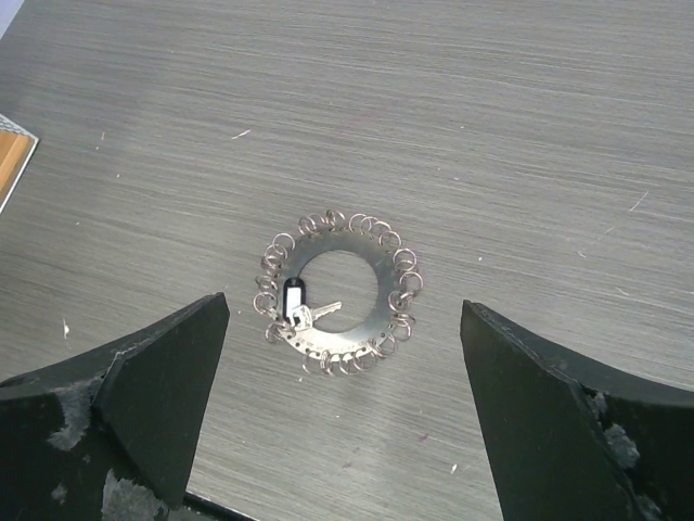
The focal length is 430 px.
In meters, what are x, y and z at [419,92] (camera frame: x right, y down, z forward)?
(0.081, -0.192, 0.487)

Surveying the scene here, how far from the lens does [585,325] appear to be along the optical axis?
387 millimetres

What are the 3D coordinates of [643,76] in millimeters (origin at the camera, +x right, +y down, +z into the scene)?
(320, -199, 456)

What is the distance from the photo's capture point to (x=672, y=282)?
1.274 feet

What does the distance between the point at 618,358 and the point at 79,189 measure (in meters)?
0.61

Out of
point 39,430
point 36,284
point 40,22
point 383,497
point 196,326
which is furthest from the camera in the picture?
point 40,22

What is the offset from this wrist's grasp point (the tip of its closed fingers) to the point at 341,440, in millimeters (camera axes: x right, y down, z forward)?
(-4, 146, 236)

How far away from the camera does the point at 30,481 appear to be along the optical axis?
6.3cm

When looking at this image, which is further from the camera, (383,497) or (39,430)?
(383,497)

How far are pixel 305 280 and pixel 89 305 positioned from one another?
0.24m

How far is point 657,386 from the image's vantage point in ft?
0.25

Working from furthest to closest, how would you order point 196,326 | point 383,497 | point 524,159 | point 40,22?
point 40,22, point 524,159, point 383,497, point 196,326

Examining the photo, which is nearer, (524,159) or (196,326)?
(196,326)

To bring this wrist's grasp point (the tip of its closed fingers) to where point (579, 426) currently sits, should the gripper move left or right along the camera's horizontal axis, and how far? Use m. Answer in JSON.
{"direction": "right", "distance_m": 0.044}

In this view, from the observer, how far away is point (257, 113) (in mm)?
509

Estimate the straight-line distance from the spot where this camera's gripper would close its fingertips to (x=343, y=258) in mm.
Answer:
289

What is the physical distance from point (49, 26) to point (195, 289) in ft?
1.58

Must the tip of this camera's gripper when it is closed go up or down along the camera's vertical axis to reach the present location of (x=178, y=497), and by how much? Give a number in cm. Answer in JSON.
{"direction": "down", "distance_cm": 4.6}

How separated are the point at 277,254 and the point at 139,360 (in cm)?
36.0

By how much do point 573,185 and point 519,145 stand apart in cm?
6.8

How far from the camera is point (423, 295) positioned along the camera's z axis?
0.41 meters

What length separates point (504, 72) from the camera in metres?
0.48

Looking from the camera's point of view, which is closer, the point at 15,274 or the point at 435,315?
the point at 435,315

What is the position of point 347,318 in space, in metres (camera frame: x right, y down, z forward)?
(-0.001, 0.058, 0.419)

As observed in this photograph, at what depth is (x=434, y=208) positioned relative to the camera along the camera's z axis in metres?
0.44

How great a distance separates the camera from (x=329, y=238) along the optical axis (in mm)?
447

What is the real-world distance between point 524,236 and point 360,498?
0.948 ft
